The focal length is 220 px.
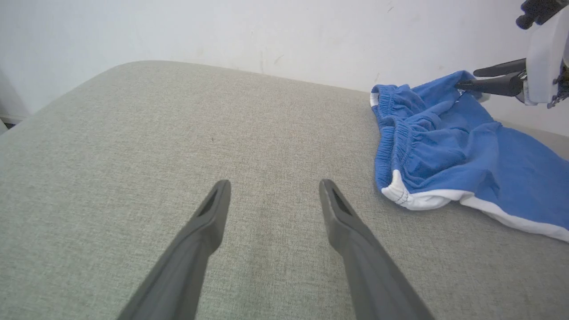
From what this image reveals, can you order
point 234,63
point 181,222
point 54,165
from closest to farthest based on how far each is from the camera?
point 181,222 < point 54,165 < point 234,63

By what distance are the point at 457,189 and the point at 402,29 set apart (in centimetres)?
41.1

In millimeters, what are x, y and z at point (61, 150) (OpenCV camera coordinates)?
(-213, -19, 200)

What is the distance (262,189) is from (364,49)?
0.43 metres

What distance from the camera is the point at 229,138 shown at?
0.23 meters

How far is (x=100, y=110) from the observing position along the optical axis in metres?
0.25

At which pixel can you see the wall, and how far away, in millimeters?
[222, 31], 466 millimeters

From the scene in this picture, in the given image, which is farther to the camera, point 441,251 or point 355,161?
point 355,161

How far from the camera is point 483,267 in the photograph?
15.7 centimetres

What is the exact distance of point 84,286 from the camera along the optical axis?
0.413 ft

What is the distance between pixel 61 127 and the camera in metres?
0.23

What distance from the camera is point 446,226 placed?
6.96 inches

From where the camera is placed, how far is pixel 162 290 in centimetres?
5.7

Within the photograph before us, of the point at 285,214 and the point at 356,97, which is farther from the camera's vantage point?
the point at 356,97

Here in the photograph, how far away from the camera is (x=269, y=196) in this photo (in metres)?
0.18

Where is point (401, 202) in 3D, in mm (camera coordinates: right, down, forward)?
(92, 26, 170)

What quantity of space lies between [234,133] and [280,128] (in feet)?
0.17
